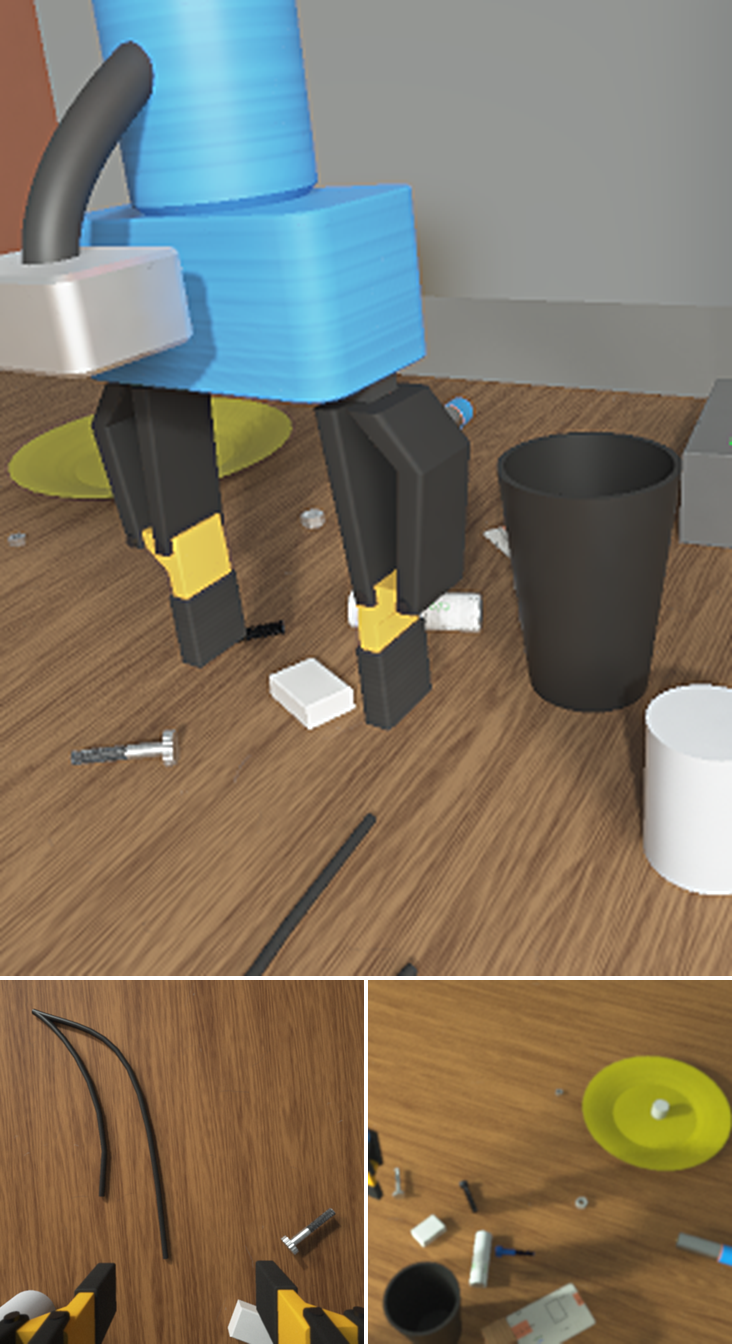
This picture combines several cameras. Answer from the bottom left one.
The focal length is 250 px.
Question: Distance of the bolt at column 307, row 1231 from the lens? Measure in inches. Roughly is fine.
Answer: 7 inches

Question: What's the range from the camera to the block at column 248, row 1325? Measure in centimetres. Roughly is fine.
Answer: 18 centimetres

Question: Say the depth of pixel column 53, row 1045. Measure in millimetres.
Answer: 201 millimetres

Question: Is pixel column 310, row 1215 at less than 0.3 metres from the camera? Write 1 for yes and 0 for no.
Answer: 1

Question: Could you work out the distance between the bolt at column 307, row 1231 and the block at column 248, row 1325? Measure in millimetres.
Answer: 82 millimetres

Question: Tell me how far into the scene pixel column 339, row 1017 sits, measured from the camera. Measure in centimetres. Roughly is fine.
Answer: 19 centimetres

